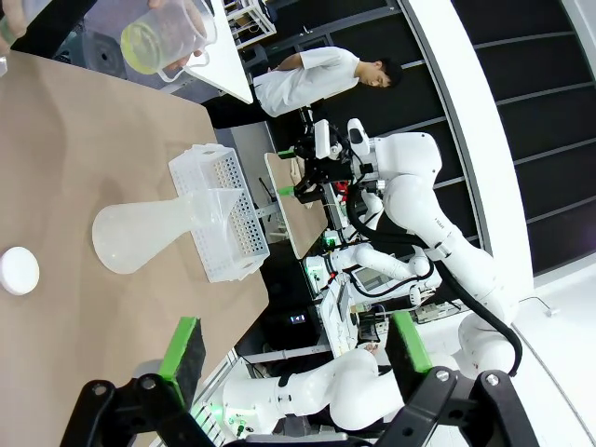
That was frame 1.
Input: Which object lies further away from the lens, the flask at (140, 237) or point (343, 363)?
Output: point (343, 363)
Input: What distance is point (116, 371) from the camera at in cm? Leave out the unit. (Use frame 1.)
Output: 38
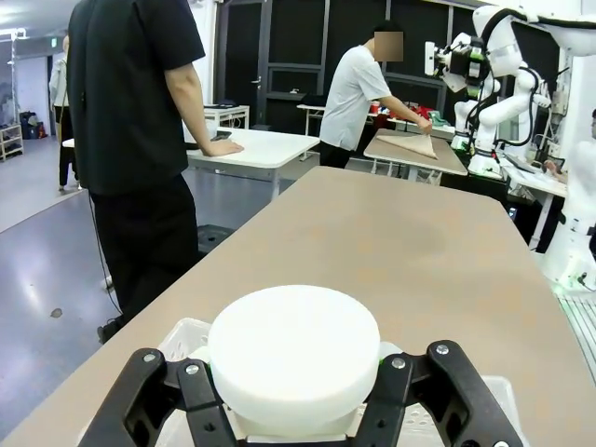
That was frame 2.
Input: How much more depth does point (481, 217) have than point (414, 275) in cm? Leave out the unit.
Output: 26
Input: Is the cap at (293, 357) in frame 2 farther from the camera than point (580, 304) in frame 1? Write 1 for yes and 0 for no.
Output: 0
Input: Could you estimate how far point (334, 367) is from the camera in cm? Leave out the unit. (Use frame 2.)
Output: 9
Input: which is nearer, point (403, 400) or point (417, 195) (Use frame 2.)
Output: point (403, 400)
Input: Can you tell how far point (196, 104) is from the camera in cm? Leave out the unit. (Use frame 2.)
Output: 95
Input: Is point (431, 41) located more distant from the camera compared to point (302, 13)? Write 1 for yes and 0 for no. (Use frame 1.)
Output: 0
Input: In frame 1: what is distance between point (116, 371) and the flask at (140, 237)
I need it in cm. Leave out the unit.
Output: 19
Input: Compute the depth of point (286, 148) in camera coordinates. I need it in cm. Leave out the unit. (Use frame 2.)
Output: 132
